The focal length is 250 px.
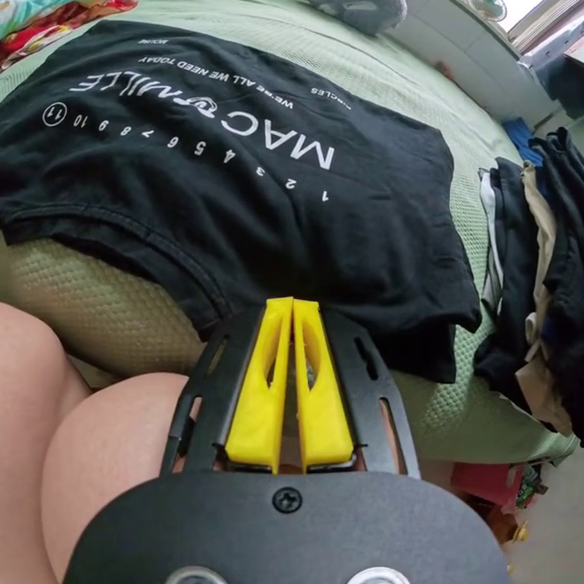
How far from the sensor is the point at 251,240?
15.6cm

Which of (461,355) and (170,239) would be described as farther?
(461,355)

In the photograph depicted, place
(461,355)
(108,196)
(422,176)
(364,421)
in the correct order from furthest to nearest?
(422,176) → (461,355) → (108,196) → (364,421)

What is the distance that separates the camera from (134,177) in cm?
14.4

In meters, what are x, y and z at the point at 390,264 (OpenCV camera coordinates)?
(0.073, -0.022, 0.177)

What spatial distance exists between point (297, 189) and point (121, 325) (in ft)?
0.514

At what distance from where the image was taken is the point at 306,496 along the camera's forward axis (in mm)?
42

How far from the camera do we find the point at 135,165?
5.75 inches

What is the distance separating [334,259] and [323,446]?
0.127 metres

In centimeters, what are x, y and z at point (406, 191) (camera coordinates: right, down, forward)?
(10.9, -9.9, 21.5)

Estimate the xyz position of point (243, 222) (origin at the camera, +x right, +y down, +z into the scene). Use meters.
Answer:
(-0.031, -0.046, 0.157)

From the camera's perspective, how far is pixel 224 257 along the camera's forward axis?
14.9 centimetres

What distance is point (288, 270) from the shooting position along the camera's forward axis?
0.160 meters

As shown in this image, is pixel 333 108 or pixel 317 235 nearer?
pixel 317 235

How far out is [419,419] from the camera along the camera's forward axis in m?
0.186

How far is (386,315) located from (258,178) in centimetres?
13.1

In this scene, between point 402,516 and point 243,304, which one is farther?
point 243,304

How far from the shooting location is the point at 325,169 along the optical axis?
0.655ft

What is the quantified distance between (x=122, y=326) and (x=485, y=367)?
301mm

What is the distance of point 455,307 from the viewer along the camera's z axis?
0.499ft

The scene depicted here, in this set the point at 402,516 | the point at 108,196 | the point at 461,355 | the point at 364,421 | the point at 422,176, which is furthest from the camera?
the point at 422,176

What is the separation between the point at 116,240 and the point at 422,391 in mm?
254

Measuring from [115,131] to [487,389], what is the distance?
0.424m
